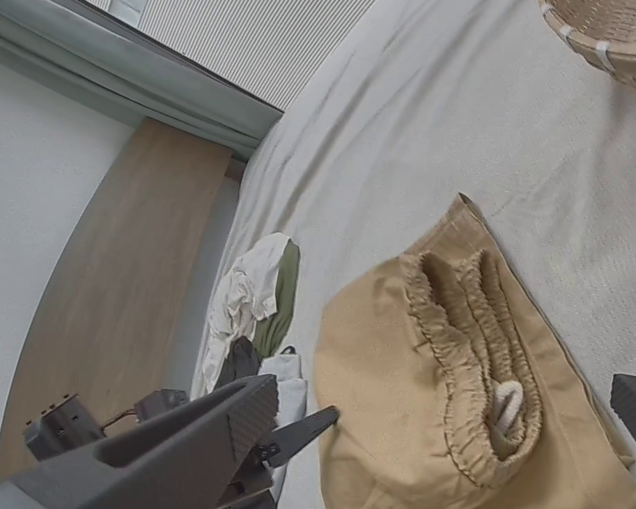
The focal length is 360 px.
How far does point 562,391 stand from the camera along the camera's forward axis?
169 millimetres

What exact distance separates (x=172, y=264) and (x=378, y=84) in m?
0.900

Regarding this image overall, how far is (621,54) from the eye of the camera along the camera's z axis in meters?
0.104

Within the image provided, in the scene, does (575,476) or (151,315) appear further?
(151,315)

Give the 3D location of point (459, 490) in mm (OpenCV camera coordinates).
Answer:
(67, 132, 173)

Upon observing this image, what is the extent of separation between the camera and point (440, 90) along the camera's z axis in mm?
386

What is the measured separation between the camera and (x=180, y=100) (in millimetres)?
1303

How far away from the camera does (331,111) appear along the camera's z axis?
76.5 centimetres

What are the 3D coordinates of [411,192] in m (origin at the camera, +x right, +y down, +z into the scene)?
(0.098, -0.066, 0.376)

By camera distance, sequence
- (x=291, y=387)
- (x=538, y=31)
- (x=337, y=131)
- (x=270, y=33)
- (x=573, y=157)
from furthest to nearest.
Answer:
(x=270, y=33)
(x=337, y=131)
(x=291, y=387)
(x=538, y=31)
(x=573, y=157)

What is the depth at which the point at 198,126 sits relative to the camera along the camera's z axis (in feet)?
4.613

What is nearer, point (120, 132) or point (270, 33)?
point (270, 33)

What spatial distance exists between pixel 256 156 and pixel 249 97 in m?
0.227

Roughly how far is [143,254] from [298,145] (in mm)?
629

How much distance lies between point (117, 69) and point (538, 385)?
151.9cm

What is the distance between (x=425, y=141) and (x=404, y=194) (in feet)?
0.215

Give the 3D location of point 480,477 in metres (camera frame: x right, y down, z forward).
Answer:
(0.075, 0.120, 0.163)

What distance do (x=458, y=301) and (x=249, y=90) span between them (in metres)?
1.399

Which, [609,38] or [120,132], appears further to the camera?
[120,132]

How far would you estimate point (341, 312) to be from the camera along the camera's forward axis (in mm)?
371

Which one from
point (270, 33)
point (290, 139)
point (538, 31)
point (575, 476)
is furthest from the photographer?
point (270, 33)

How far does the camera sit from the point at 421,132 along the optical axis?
394mm

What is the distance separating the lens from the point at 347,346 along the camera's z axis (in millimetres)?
342
